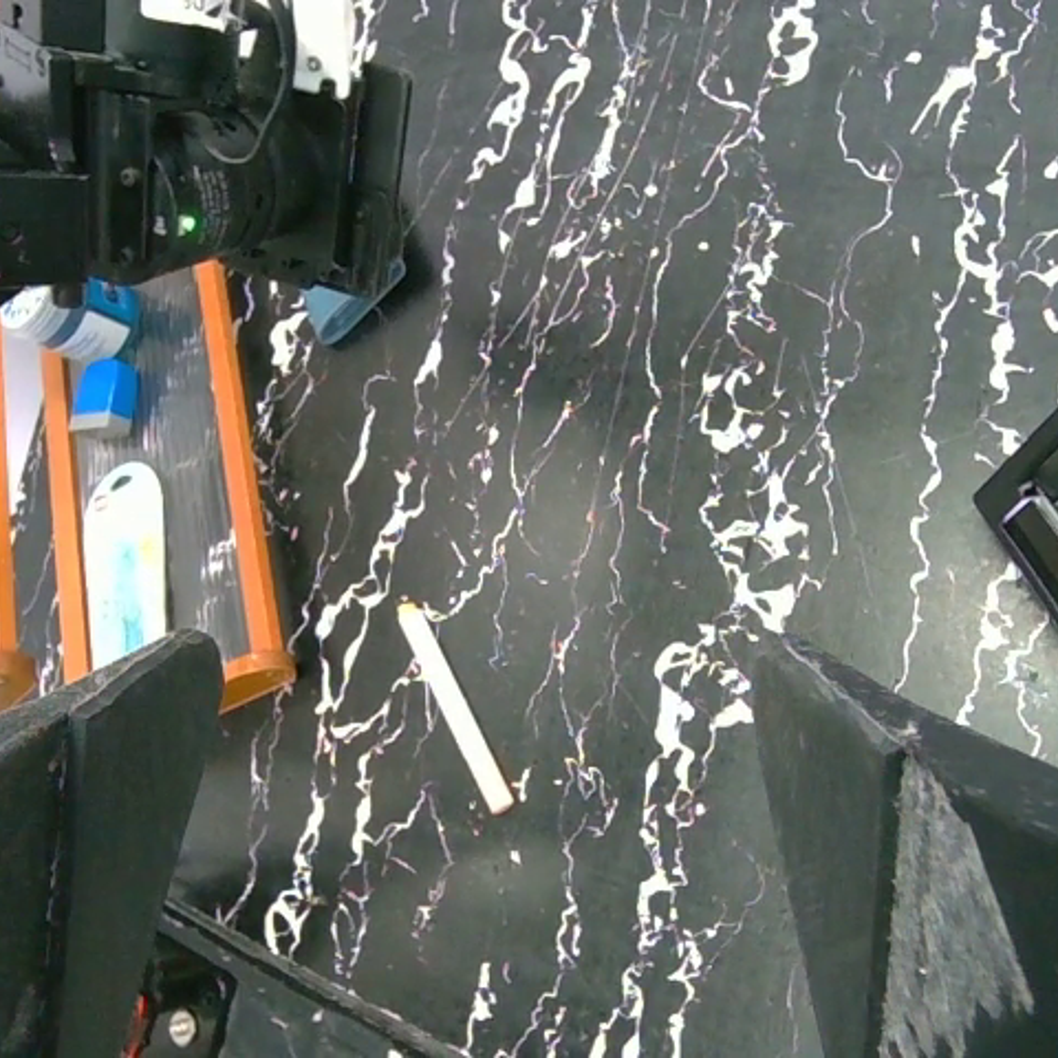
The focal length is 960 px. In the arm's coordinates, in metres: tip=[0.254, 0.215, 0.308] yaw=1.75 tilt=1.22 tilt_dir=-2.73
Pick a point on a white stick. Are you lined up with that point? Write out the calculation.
White stick: at (413, 618)
Spot straight below the gripper: (885, 746)
Error right in the picture: about -0.234 m
Error up in the picture: about 0.077 m
Picture right, in the arm's axes = (cos(yaw), sin(yaw)) = (cos(1.75), sin(1.75)) = (-0.178, 0.984)
Picture up, in the arm's axes = (-sin(yaw), cos(yaw)) = (-0.984, -0.178)
Move = error right * picture right + error up * picture up = -0.234 * (-0.178, 0.984) + 0.077 * (-0.984, -0.178) = (-0.034, -0.244) m
Goal = tip + move = (0.254, 0.215) + (-0.034, -0.244) = (0.220, -0.029) m
Distance to move = sqrt((-0.034)^2 + (-0.244)^2) = 0.246 m
Lined up (within 0.02 m)? 0.246 >= 0.02, so no
